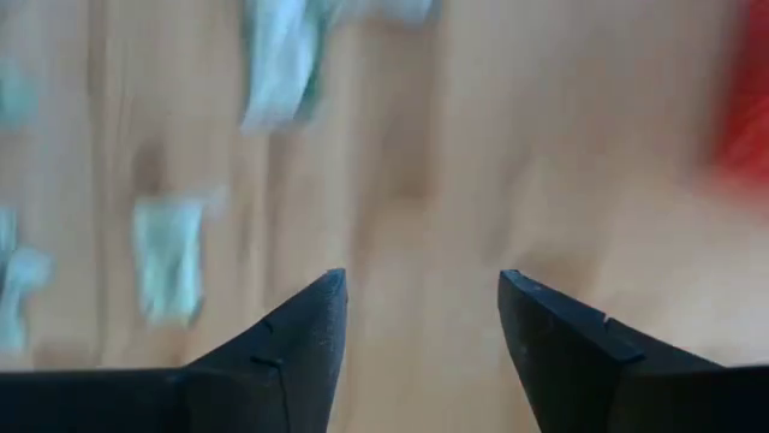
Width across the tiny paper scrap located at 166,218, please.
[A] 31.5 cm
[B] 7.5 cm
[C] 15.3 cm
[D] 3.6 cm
D
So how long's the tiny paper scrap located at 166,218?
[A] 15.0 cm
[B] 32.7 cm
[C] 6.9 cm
C
